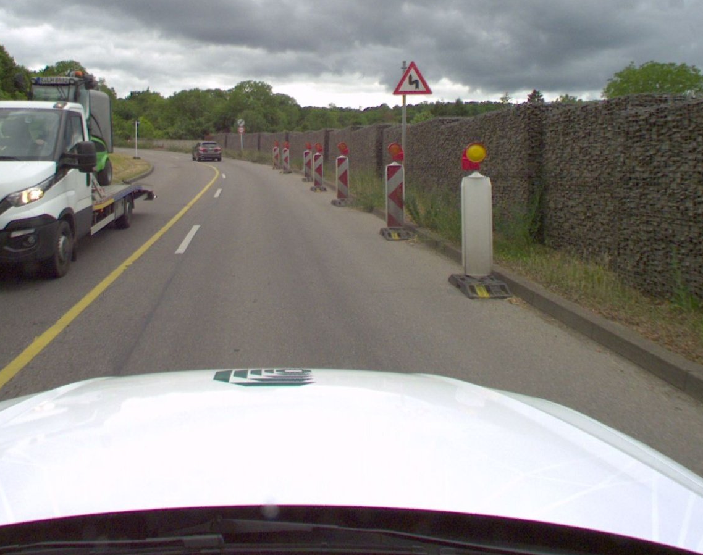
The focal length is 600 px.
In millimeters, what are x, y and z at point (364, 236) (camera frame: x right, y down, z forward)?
(154, -678, 10123)

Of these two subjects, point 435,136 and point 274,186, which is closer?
point 435,136

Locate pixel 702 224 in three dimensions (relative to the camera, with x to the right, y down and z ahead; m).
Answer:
(2.86, -0.49, 5.56)

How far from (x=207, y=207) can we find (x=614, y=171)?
32.1 feet

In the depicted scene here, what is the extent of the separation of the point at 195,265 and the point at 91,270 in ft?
4.29

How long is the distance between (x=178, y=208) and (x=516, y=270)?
30.6 feet

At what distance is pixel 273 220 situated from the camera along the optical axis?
12208 millimetres

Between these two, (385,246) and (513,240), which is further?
(385,246)

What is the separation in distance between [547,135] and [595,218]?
4.94 ft

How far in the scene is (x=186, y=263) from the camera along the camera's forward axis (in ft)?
25.3

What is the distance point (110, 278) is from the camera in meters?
6.84

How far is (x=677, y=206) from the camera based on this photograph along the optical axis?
19.1ft

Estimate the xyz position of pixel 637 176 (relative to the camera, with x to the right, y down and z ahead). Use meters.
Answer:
(2.73, -1.02, 6.31)

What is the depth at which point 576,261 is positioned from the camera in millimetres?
7127

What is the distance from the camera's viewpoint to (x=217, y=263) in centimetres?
769

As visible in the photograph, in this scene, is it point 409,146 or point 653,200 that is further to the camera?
point 409,146

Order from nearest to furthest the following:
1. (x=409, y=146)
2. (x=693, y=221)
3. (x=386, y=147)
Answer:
(x=693, y=221) → (x=409, y=146) → (x=386, y=147)

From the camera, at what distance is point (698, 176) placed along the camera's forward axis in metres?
5.55

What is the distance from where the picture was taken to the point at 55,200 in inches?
266

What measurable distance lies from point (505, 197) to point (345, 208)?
5455 millimetres

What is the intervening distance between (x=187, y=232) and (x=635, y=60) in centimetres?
8245

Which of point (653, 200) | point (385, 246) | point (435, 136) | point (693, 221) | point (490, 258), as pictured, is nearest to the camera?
point (693, 221)

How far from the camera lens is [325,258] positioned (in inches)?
322
